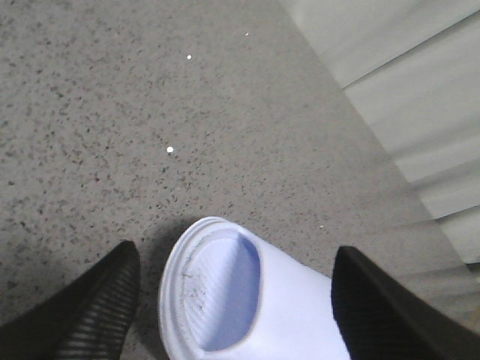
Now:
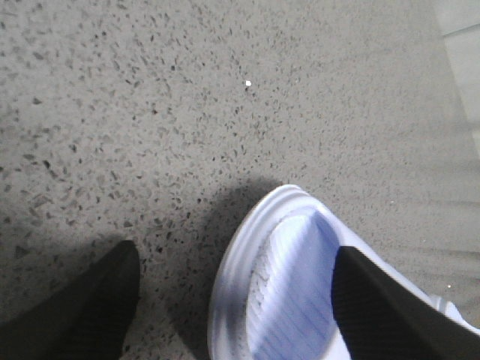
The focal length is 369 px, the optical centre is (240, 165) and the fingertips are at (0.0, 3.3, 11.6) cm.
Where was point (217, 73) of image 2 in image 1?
[143, 146]
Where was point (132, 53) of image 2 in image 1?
[75, 142]
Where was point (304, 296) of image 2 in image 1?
[243, 303]
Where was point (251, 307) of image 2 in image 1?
[192, 308]
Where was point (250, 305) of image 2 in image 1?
[191, 306]
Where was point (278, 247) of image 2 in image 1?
[210, 263]
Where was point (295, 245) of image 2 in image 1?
[227, 262]
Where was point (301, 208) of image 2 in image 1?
[223, 231]
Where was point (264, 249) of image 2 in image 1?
[196, 264]
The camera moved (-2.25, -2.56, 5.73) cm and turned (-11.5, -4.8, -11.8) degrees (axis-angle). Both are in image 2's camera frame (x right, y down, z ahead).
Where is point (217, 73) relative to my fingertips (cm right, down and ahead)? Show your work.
Same point in image 1: (143, 146)
Lens distortion: small
Without the rotation = (143, 146) rotated by (11.5, 4.8, 11.8) degrees = (186, 55)
Parallax in x = 186 - 217 = -31 px
Pixels from centre = 186 - 240 = -54 px
Depth = (focal length * move right - pixels from centre * move ahead) / parallax = (369 * (-2.25) - (-54) * 5.73) / (-31) = (-830.25 - (-309.42)) / (-31) = -520.83 / (-31) = 16.8 cm
Right of the camera = (x - centre x) * depth / focal length = (217 - 240) * 16.8 / 369 = -1.0 cm
Down from the camera = (y - centre y) * depth / focal length = (73 - 165) * 16.8 / 369 = -4.2 cm
Offset = (right, down, depth) - fingertips = (-1.0, -4.2, 16.8) - (0.0, 3.3, 11.6) = (-1.0, -7.5, 5.2) cm
Would closing now pinch that exact spot? no
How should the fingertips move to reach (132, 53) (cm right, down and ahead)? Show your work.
Same point in image 1: (75, 142)
Lens distortion: small
Without the rotation = (75, 142) rotated by (11.5, 4.8, 11.8) degrees = (121, 37)
Parallax in y = 37 - 53 = -16 px
Pixels from centre = 37 - 165 = -128 px
Depth = (focal length * move down - pixels from centre * move ahead) / parallax = (369 * (-2.56) - (-128) * 5.73) / (-16) = (-944.64 - (-733.44)) / (-16) = -211.2 / (-16) = 13.2 cm
Right of the camera = (x - centre x) * depth / focal length = (132 - 240) * 13.2 / 369 = -3.9 cm
Down from the camera = (y - centre y) * depth / focal length = (53 - 165) * 13.2 / 369 = -4.0 cm
Offset = (right, down, depth) - fingertips = (-3.9, -4.0, 13.2) - (0.0, 3.3, 11.6) = (-3.9, -7.3, 1.6) cm
Would closing now pinch that exact spot? no
